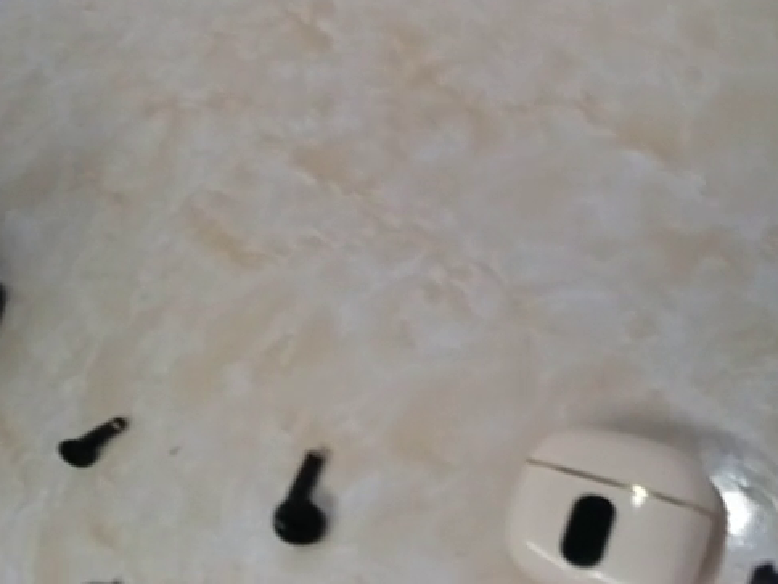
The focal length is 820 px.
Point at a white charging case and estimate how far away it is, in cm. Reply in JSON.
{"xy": [613, 507], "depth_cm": 19.6}
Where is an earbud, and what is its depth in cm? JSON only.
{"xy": [298, 520], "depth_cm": 25.3}
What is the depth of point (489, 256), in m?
0.286
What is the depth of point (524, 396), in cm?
25.1
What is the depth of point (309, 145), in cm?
36.4
